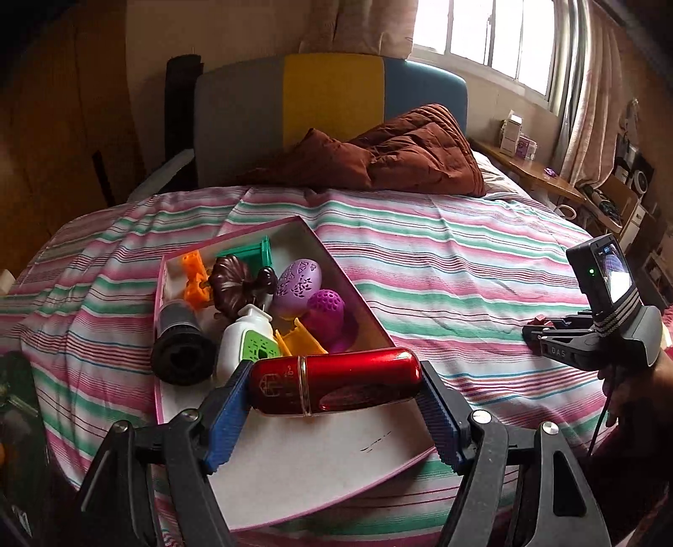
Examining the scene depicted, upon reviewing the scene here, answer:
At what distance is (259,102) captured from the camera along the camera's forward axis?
0.73m

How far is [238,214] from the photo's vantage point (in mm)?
377

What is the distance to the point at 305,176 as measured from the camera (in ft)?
1.40

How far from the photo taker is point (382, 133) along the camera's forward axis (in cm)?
59.7

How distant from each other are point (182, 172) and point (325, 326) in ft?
3.16

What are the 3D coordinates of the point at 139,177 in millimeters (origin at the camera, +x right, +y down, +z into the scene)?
(-1045, -629, 991)

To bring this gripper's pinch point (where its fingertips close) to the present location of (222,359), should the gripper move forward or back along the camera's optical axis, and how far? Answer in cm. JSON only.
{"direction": "forward", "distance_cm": 2.7}

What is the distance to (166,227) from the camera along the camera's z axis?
37.1cm

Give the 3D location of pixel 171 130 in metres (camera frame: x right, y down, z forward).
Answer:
(-0.705, -0.707, 0.785)

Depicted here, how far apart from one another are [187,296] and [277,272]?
10.4cm

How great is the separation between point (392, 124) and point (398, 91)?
0.32 metres

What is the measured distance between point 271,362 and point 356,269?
0.665ft

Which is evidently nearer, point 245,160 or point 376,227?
point 376,227

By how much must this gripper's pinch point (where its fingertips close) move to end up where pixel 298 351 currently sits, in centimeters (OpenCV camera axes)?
(-2.9, 1.1, 7.1)

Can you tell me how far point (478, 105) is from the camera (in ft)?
3.08

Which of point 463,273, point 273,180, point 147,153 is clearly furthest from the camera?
point 147,153

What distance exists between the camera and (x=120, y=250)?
316 millimetres

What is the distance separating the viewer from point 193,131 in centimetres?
76.9

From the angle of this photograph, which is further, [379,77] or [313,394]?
[379,77]

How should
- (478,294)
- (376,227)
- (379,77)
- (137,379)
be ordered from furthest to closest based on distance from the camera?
(379,77) > (376,227) > (478,294) > (137,379)

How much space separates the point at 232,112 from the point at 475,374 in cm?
106.6

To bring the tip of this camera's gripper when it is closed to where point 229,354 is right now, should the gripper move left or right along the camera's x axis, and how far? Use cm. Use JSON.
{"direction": "left", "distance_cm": 7.0}

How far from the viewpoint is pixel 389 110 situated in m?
0.78

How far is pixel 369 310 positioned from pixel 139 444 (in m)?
0.19

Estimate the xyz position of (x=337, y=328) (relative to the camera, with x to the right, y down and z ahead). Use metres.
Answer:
(0.002, 0.029, 0.218)

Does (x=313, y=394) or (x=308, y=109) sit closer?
(x=313, y=394)

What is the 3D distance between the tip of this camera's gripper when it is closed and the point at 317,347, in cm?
6.6
